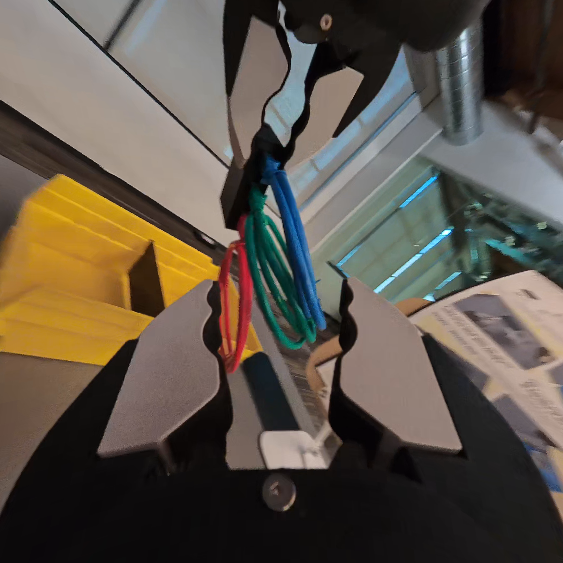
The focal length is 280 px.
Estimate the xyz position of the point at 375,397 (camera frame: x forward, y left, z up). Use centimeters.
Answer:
(7.0, -2.4, -3.0)

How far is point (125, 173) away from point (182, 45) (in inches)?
42.94

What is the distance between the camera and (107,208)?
0.401 m

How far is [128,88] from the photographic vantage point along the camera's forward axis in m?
2.211

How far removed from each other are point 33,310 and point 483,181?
3456 millimetres

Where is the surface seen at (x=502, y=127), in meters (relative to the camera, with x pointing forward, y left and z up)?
(2.848, -2.184, 1.491)

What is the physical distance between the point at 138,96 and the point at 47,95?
0.583 m

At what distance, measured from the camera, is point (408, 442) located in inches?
2.35

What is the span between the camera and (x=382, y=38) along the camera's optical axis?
0.158 m

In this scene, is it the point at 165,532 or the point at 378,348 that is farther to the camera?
the point at 378,348

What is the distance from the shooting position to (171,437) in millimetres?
61

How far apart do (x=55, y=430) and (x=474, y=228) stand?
17.064 ft

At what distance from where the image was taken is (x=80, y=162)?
232.2 centimetres

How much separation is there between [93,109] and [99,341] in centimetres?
263.5

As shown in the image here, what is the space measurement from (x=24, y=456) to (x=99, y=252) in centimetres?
28.7

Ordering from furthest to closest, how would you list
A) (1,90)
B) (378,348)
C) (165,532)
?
(1,90) → (378,348) → (165,532)

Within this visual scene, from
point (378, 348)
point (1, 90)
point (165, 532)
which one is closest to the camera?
point (165, 532)

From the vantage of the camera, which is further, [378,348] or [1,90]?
[1,90]

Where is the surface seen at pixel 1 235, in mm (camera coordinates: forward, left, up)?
(354, 346, 53)

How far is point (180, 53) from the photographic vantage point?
7.467 ft

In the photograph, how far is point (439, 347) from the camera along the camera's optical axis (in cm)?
8.6

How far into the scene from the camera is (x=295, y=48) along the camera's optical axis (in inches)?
101.43

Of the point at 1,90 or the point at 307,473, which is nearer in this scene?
the point at 307,473
